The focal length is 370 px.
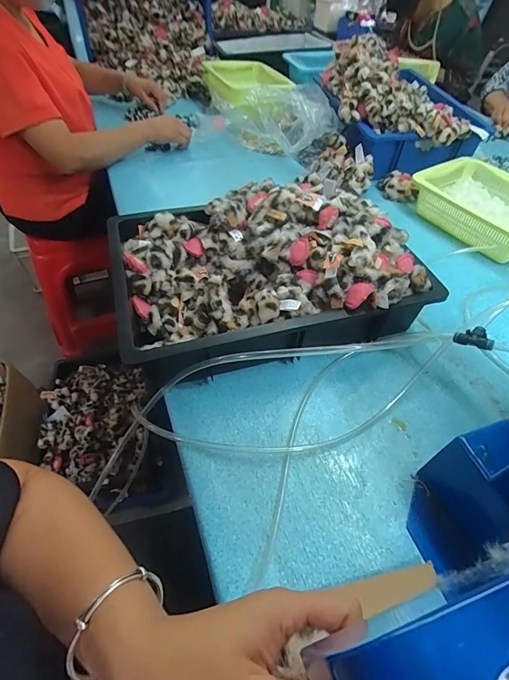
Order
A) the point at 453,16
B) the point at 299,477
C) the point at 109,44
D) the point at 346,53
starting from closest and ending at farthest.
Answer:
1. the point at 299,477
2. the point at 346,53
3. the point at 109,44
4. the point at 453,16

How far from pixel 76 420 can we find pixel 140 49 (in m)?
1.289

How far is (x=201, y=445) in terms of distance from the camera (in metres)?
0.449

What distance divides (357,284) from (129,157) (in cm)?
74.3

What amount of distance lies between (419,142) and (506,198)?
234 mm

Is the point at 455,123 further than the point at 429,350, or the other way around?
the point at 455,123

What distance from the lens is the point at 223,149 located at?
101.1 centimetres

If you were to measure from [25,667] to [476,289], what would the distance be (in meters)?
0.769

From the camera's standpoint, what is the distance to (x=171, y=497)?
1.040 meters

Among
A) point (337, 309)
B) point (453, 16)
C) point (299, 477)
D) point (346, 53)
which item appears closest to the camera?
point (299, 477)

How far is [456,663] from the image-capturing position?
0.098 m

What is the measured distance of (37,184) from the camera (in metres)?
0.975

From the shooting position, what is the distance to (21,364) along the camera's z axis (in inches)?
56.15

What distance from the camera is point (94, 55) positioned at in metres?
1.392

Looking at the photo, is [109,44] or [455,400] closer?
[455,400]

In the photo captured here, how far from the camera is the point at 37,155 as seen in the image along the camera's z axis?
0.882 m

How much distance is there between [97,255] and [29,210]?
0.224 m

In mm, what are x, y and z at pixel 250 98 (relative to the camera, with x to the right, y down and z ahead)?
(-10, -605, 916)

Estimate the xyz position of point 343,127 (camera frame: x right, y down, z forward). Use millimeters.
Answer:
(223, -532, 915)

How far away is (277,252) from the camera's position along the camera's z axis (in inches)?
21.49

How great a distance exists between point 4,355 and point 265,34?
5.798ft

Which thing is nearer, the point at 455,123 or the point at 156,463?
the point at 455,123

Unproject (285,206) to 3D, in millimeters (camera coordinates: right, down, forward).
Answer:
(46, -201, 549)
